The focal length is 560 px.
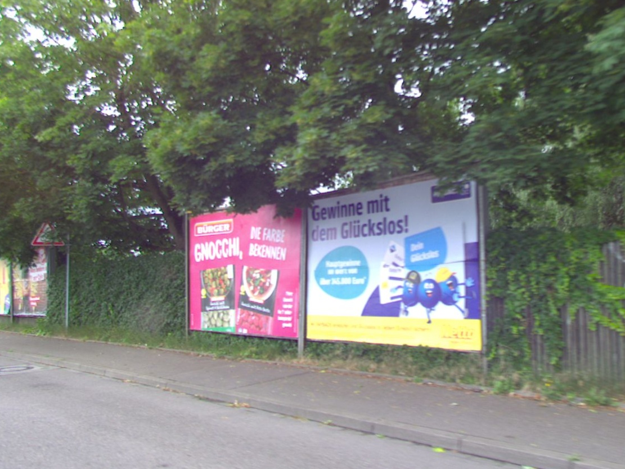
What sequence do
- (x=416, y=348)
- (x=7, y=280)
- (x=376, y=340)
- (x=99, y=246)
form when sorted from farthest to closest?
(x=7, y=280), (x=99, y=246), (x=376, y=340), (x=416, y=348)

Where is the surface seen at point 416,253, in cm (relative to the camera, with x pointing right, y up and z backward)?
(162, -28, -862)

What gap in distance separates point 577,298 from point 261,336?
6077 mm

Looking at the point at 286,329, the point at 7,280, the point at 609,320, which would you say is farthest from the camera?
the point at 7,280

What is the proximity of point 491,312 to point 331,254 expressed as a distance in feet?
10.6

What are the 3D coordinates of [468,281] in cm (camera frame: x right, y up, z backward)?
(223, -65, -788)

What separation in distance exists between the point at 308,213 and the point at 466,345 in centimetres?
390

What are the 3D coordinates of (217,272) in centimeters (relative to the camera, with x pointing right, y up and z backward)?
(-205, -81, -1229)

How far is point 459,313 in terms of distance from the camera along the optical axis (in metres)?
7.97

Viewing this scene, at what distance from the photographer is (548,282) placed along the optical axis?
715 cm

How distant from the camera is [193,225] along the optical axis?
15373 millimetres

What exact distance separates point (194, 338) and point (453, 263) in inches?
265

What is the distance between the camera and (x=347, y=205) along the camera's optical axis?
9.77 metres

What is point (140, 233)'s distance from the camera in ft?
56.4

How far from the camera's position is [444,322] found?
815 cm

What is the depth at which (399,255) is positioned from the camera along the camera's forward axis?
29.1 feet

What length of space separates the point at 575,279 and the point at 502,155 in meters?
1.98

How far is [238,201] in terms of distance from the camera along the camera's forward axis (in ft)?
29.6

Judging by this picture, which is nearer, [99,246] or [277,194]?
[277,194]

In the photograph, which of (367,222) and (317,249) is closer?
(367,222)

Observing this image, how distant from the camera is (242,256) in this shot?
11697 millimetres

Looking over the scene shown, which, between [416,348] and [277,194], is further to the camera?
[277,194]

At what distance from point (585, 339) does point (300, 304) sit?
5.01m
